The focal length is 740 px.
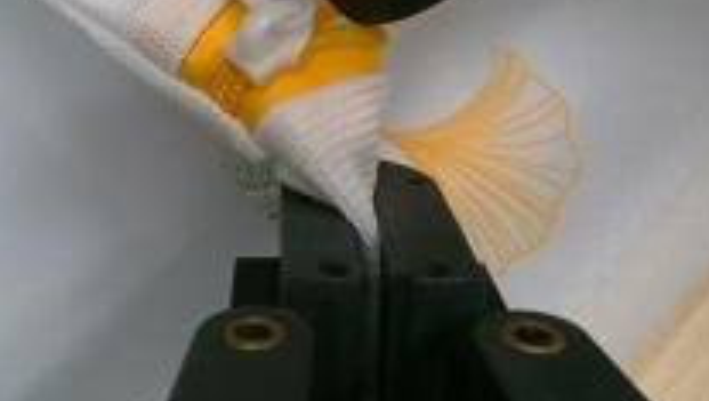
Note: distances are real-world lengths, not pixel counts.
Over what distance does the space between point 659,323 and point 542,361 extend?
4.06 inches

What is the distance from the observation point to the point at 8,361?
0.362ft

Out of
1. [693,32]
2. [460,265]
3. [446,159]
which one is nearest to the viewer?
[460,265]

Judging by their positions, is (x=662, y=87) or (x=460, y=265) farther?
(x=662, y=87)

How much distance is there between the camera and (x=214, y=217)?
129 millimetres

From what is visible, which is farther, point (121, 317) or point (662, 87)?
point (662, 87)

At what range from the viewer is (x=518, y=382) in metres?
0.064

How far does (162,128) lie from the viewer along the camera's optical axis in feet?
0.433

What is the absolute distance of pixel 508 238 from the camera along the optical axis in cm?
13.8

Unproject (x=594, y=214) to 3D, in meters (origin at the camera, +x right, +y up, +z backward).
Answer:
(0.046, -0.003, -0.145)

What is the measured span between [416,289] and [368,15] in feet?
0.113

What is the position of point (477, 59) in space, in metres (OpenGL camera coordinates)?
(0.024, 0.028, -0.152)

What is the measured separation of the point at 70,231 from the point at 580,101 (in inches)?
4.00

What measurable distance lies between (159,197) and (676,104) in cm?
10.8

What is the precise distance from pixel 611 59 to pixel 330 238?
9.8 cm

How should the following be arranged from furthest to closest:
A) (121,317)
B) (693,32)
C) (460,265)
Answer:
(693,32) > (121,317) > (460,265)

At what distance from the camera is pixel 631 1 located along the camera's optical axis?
0.168 meters

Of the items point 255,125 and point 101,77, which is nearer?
point 255,125

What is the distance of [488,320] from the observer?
0.073 metres

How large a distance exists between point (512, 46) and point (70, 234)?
94 mm

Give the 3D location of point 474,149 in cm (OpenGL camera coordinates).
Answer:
(2.3, 1.0, -14.3)

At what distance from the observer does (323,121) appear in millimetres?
92

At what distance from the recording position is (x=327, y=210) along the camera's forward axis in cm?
9.3
